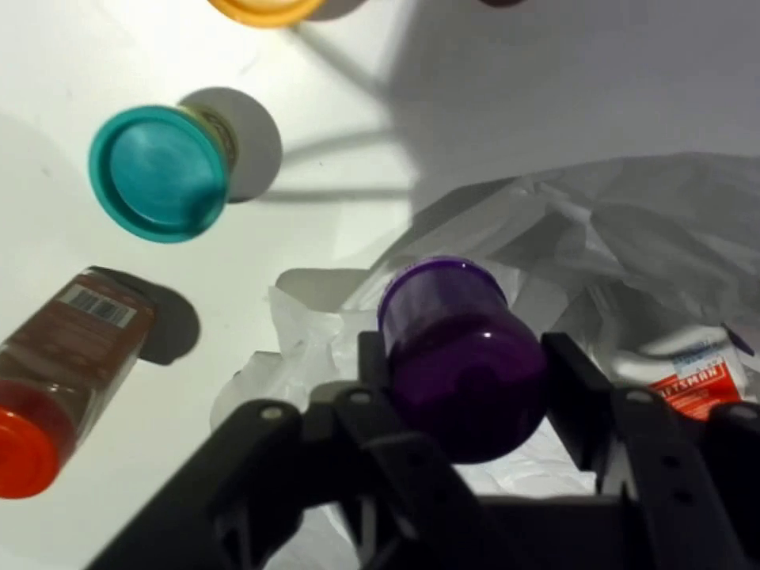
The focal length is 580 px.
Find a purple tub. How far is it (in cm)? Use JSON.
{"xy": [460, 371], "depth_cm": 15.1}
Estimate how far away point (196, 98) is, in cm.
25.2
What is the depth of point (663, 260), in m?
0.196
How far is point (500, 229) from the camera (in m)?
0.220
